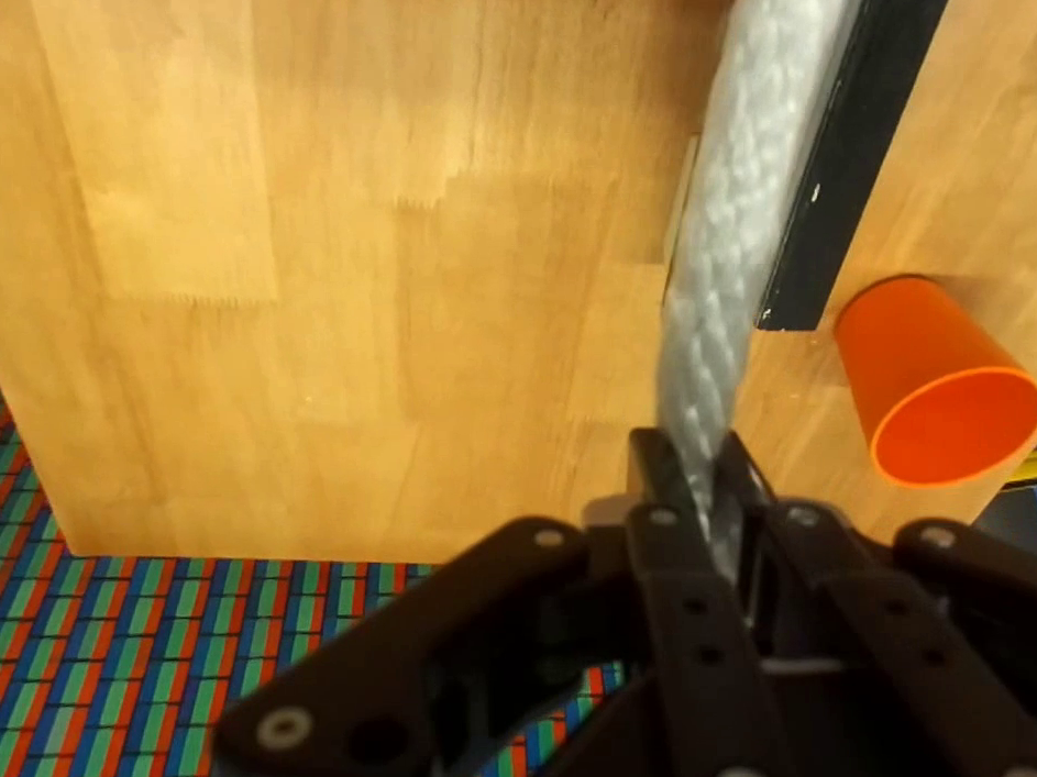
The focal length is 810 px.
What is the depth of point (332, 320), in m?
0.40
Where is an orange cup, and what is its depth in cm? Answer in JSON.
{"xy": [949, 437], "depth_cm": 38.7}
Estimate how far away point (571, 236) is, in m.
0.38
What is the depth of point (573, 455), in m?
0.48
